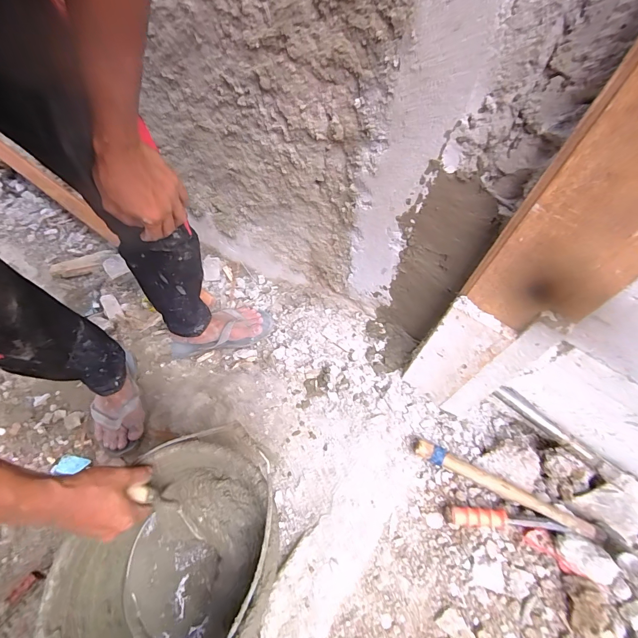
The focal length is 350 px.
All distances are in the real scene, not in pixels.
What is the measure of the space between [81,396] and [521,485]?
93.7cm

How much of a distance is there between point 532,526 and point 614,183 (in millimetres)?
552

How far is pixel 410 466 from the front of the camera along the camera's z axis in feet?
2.14

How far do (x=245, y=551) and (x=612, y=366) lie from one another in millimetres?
600

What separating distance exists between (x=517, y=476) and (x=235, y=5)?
0.89 meters

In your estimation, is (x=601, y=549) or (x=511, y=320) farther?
(x=601, y=549)

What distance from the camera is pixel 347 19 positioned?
426mm

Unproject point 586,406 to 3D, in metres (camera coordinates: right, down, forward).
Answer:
(0.449, 0.148, 0.580)

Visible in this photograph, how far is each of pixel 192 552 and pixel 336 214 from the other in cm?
63.1

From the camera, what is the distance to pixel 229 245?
3.128ft

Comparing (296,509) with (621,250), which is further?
(296,509)

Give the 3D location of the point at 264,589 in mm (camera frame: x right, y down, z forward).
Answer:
(-65, 319, 407)

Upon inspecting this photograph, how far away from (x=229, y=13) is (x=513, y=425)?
2.891 ft

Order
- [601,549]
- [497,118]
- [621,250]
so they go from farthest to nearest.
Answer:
[601,549] → [497,118] → [621,250]

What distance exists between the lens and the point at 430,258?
57.1cm

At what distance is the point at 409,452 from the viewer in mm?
661

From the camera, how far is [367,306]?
0.78m

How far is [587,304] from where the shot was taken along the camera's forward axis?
1.287 ft

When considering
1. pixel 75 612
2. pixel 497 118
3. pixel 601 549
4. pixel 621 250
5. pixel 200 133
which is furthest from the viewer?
pixel 200 133

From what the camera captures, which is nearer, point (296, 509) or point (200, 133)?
point (296, 509)

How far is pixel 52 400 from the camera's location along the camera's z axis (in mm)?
797

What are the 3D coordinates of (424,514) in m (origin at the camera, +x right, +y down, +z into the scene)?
(0.191, 0.352, 0.623)

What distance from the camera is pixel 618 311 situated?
45.2 centimetres
